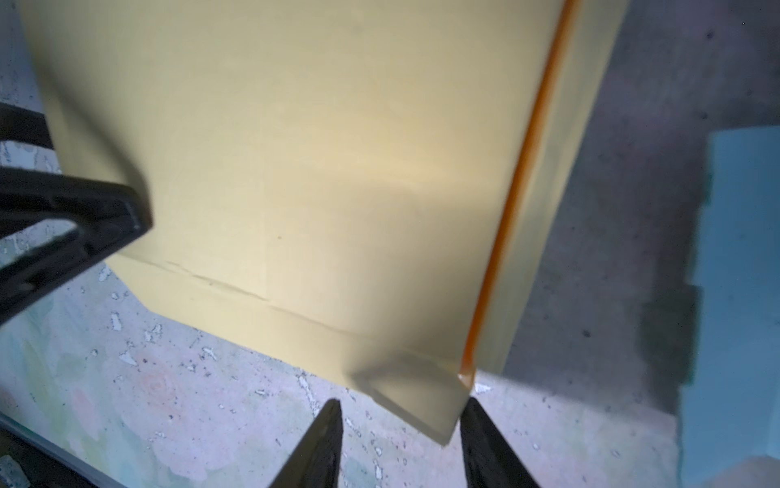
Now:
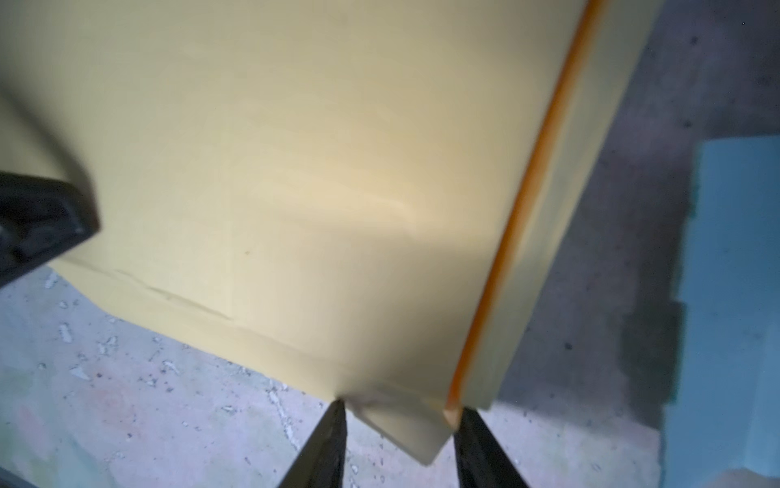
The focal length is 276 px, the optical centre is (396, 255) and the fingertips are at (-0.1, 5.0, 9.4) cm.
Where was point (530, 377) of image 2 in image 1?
[548, 364]
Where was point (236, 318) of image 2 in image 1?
[270, 298]
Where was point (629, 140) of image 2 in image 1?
[645, 132]
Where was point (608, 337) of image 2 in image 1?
[626, 325]
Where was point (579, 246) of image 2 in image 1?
[597, 236]
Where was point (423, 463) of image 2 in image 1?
[442, 444]
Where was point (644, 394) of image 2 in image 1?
[664, 381]
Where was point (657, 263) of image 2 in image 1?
[674, 251]
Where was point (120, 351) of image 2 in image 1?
[164, 339]
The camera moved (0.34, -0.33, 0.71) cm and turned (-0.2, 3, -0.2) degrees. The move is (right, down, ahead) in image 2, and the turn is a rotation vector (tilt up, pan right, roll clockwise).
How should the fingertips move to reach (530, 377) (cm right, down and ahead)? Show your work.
Same point in image 1: (548, 364)
Lens distortion: small
Corrected for the turn = (548, 364) rotated by (0.2, -3, 0.2) degrees = (529, 360)
Parallax in y = 360 - 377 = -17 px
Pixels from centre = 360 - 255 = 105 px
Depth = (focal length × move down - pixels from centre × move ahead) / parallax = (276 × (-0.33) - 105 × 0.71) / (-17) = (-91.08 - 74.55) / (-17) = -165.63 / (-17) = 9.7 cm
Right of the camera ≈ 4.7 cm
Down from the camera ≈ 4.0 cm
From the fingertips = (right, down, depth) - fingertips = (4.7, 4.0, 9.7) - (-0.1, 5.0, 9.4) = (4.8, -1.0, 0.3) cm
Between the fingers? maybe
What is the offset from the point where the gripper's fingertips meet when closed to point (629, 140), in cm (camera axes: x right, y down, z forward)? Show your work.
Same point in image 1: (645, 132)
Lens distortion: small
Corrected for the turn = (645, 132) rotated by (0.2, -3, 0.2) degrees = (621, 137)
Parallax in x = 621 - 629 = -8 px, too small to triangulate
Estimated depth ≈ 8.0 cm
Right of the camera = (x - centre x) × depth / focal length = (629 - 396) × 8.0 / 276 = 6.8 cm
Down from the camera = (y - centre y) × depth / focal length = (140 - 255) × 8.0 / 276 = -3.3 cm
From the fingertips = (right, down, depth) - fingertips = (6.8, -3.3, 8.0) - (-0.1, 5.0, 9.4) = (6.9, -8.3, -1.4) cm
Between the fingers? no
